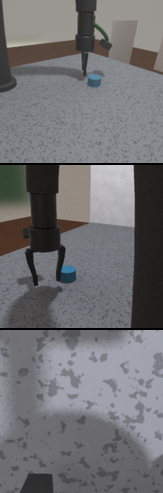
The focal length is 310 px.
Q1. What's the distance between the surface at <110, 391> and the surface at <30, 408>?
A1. 33 millimetres

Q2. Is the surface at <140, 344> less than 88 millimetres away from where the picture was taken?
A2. No

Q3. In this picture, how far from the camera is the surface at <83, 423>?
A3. 128 millimetres

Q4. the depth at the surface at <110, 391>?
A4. 122 millimetres

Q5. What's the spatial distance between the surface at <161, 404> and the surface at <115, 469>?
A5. 36 millimetres

